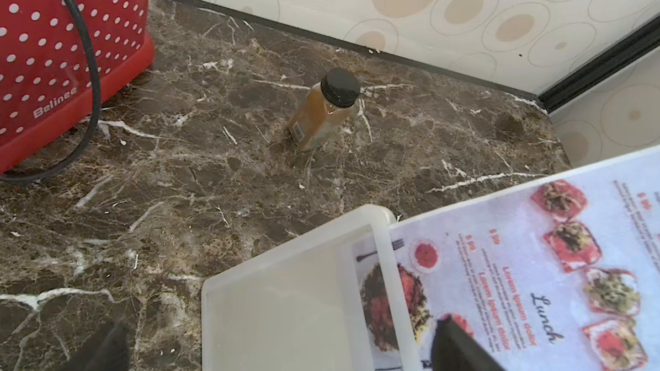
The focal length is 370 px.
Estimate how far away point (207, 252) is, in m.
0.372
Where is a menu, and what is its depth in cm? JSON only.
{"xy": [600, 272], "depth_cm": 14.5}
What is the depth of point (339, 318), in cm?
21.6
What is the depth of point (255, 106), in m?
0.481
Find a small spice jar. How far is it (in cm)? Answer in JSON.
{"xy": [328, 107], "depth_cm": 40.7}
